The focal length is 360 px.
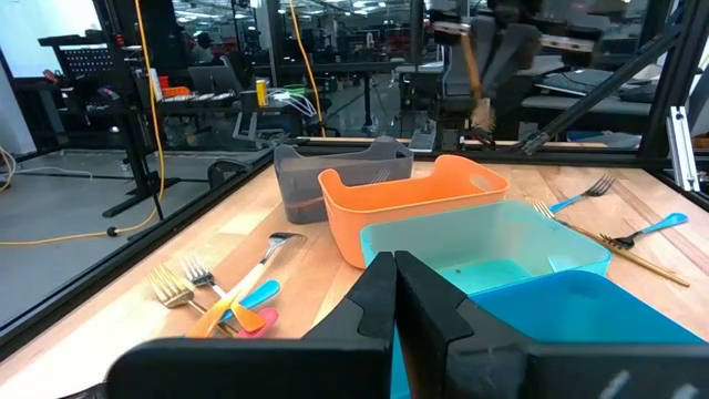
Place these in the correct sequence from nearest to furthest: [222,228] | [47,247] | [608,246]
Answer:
1. [608,246]
2. [222,228]
3. [47,247]

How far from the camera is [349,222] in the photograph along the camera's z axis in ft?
1.17

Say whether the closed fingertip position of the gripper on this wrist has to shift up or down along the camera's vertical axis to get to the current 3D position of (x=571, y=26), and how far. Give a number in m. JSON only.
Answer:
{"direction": "up", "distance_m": 0.200}

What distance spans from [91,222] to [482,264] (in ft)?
9.54

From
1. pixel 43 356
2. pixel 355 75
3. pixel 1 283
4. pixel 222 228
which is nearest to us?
pixel 43 356

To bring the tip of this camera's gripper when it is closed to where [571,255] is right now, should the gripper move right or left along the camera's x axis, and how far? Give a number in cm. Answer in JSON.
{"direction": "right", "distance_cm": 17.9}

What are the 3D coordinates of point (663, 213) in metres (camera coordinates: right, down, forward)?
(0.421, 0.014, 0.489)

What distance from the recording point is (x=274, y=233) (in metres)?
0.44

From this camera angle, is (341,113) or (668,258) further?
(341,113)

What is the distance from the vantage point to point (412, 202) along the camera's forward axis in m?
0.51

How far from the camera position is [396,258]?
0.321ft

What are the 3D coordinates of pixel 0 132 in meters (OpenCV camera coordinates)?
(-3.624, -0.716, 3.610)

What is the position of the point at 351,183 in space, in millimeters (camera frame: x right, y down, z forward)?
(-8, -27, 490)

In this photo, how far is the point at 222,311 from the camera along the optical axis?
1.042 feet

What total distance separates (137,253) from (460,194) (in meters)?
0.41

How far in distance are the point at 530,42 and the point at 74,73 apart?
262.4cm

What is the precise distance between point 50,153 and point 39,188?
3.870ft

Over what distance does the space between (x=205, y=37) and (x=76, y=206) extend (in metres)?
2.01

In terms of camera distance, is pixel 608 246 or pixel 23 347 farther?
pixel 608 246

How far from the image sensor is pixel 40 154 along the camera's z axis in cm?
397.6

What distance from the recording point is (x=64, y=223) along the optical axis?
2.51m

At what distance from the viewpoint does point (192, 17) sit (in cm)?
354.4

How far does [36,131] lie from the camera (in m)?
3.92

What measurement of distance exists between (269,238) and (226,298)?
0.11 m

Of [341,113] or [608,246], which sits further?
[341,113]

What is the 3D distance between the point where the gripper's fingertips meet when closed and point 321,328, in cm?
5.1

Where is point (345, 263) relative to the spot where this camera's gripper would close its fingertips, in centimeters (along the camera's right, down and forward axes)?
(-2.4, 4.9, 30.0)
